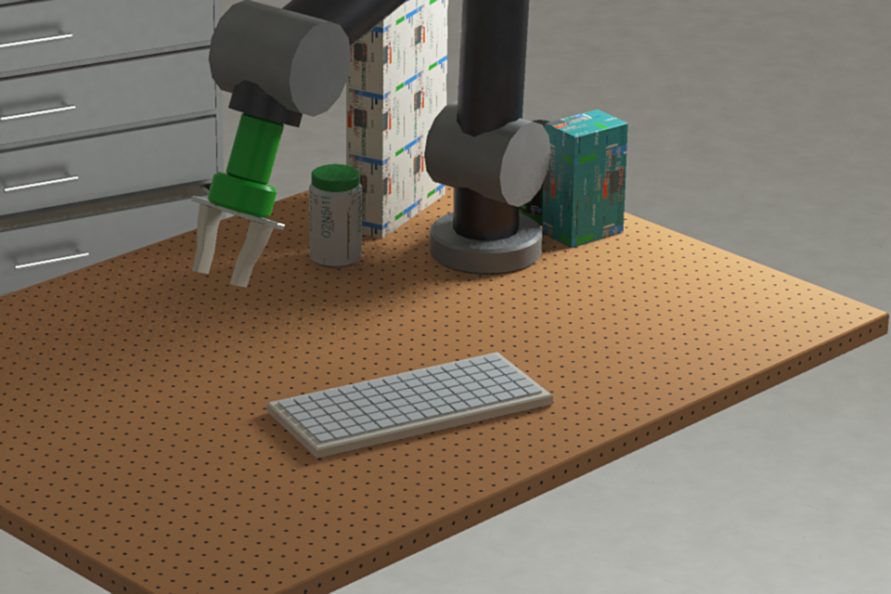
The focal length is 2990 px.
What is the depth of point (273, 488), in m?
3.236
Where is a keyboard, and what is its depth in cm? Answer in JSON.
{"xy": [408, 405], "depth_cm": 339.1}
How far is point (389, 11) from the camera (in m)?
3.456
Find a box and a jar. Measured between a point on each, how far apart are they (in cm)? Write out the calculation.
Box: pixel (585, 178), depth ≈ 381.8 cm
Jar: pixel (335, 215), depth ≈ 374.2 cm
Difference in the image plane ≈ 32.0 cm
Depth difference = 381.8 - 374.2 = 7.6 cm
Straight-line distance = sqrt(difference in the image plane^2 + depth difference^2) = sqrt(32.0^2 + 7.6^2) = 32.9 cm
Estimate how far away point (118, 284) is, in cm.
372.4
